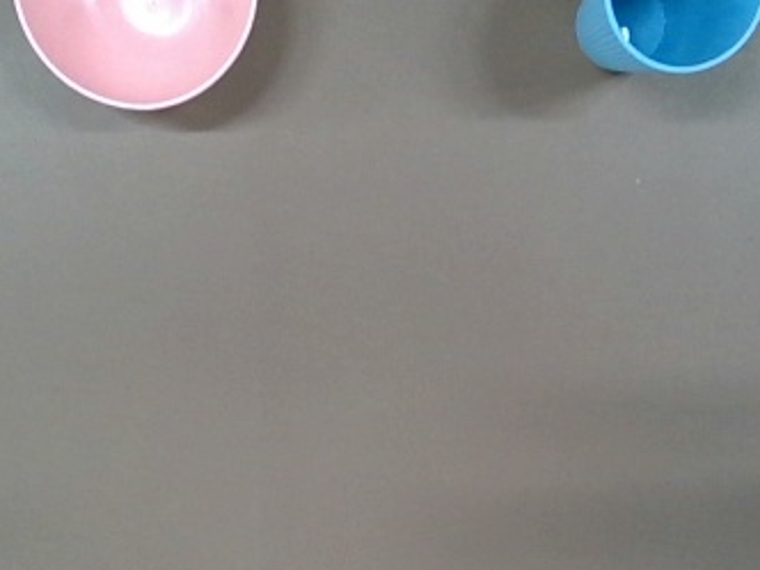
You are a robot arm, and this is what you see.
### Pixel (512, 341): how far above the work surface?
It's 0 mm up.

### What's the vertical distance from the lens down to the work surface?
The camera is at 575 mm.

